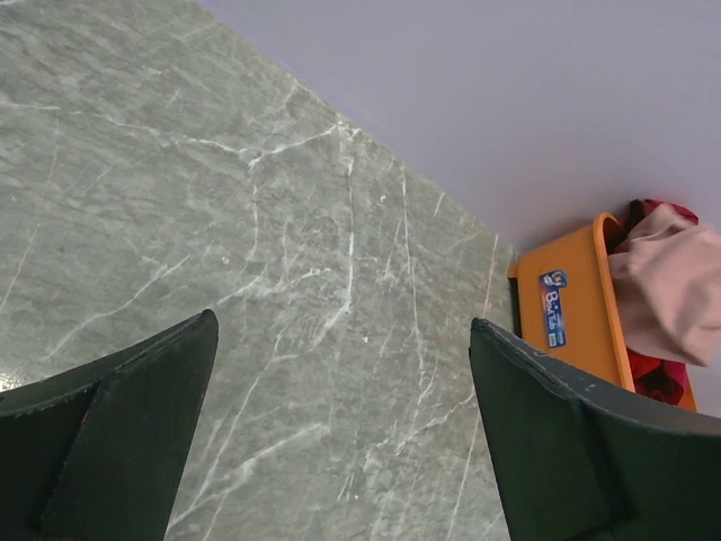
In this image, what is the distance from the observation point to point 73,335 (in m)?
0.306

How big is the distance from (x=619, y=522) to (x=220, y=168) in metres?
0.426

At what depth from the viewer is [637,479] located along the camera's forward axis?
60 mm

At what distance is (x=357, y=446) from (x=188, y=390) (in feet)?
1.132

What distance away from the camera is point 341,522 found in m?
0.401

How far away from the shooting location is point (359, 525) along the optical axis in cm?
41.2

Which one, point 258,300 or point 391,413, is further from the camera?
point 391,413

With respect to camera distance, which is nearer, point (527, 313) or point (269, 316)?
point (269, 316)

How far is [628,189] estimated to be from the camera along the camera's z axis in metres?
0.660

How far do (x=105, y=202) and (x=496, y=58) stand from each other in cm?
43.5

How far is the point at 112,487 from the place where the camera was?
88 mm

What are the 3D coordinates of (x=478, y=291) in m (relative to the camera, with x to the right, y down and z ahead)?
(0.183, 0.028, 0.676)

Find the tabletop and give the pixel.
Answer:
(283, 227)

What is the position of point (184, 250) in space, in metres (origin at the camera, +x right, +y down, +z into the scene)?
(-0.151, -0.019, 0.379)

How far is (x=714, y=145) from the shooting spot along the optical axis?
0.574 metres

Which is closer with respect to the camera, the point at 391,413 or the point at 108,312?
the point at 108,312

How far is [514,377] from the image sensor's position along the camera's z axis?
0.349 ft

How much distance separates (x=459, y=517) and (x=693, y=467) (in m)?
0.526
